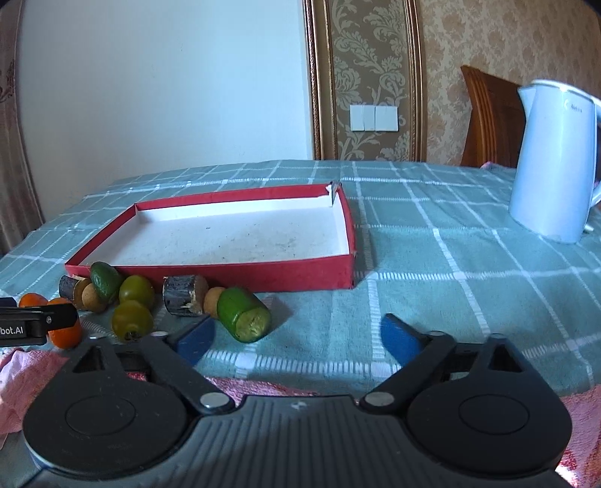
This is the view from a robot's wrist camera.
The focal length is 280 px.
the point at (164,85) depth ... 77.2 centimetres.
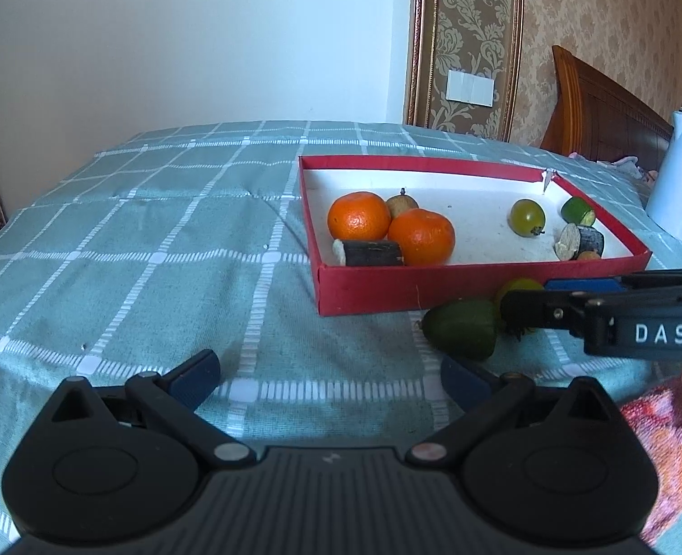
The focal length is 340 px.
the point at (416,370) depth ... 15.6 centimetres.
